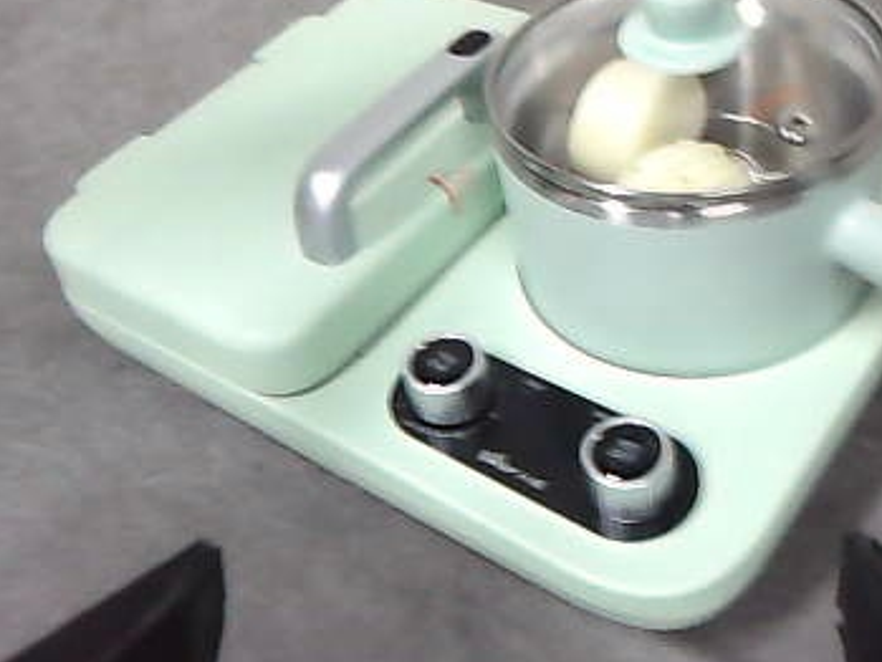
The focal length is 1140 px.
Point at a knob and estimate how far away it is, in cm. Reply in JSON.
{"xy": [446, 370], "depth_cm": 44.1}
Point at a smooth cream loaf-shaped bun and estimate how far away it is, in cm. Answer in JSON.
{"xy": [633, 109], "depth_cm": 46.0}
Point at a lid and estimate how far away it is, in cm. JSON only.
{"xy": [653, 64], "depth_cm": 41.7}
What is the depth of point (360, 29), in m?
0.60
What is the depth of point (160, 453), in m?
0.53
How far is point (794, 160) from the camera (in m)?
0.46
